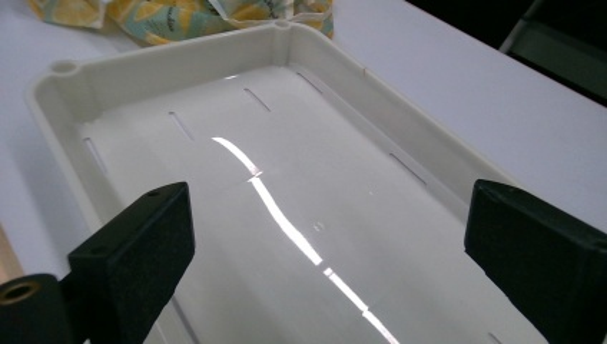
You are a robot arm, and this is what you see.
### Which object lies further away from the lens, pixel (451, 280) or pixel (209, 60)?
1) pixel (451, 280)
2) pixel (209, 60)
2

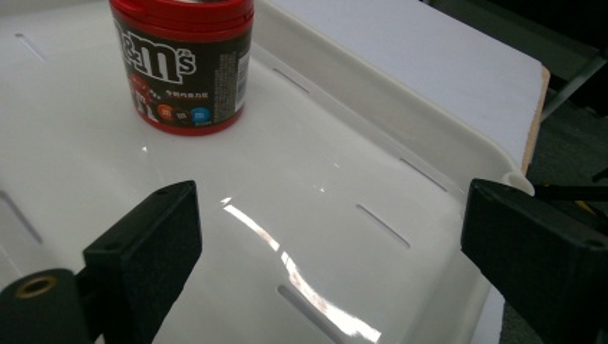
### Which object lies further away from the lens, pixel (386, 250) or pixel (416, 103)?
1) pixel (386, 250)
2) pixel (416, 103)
2

